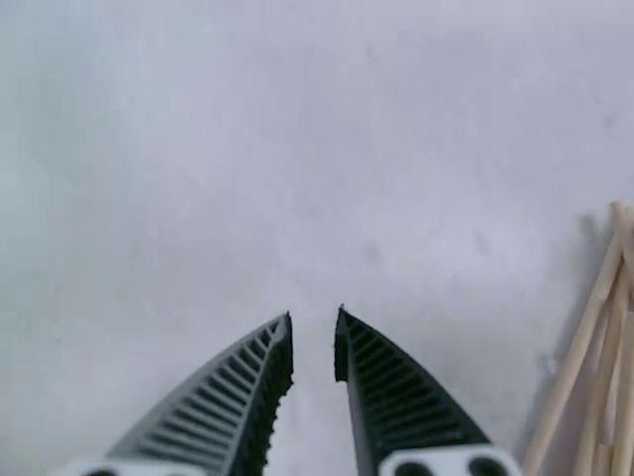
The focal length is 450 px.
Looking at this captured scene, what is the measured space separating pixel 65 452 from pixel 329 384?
107 millimetres

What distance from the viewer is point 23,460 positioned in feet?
0.580

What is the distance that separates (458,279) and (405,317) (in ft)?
0.088

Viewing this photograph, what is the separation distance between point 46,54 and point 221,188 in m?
0.104

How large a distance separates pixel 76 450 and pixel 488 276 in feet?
0.584

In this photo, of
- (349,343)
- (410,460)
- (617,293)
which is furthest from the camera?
(617,293)

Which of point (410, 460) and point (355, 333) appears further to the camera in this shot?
point (355, 333)

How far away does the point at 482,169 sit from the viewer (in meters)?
0.189

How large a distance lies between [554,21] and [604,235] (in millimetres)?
97

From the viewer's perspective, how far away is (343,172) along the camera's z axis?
19.0 centimetres

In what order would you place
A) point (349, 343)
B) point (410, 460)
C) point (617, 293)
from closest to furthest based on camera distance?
point (410, 460)
point (349, 343)
point (617, 293)

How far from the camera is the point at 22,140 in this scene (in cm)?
19.7

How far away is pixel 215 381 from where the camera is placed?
9.9 cm

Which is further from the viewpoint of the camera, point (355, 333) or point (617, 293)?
point (617, 293)

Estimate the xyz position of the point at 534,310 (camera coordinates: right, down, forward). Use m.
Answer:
(0.086, 0.028, 0.180)

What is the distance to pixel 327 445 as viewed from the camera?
17.5cm

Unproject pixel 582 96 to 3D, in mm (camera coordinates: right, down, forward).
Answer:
(113, -61, 192)

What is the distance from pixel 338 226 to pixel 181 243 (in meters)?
0.066

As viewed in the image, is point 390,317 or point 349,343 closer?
point 349,343

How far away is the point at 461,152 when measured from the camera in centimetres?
19.0

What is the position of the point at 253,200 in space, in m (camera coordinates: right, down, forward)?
(-0.028, -0.016, 0.189)

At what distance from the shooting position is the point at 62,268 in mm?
187

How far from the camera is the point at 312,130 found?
193 mm
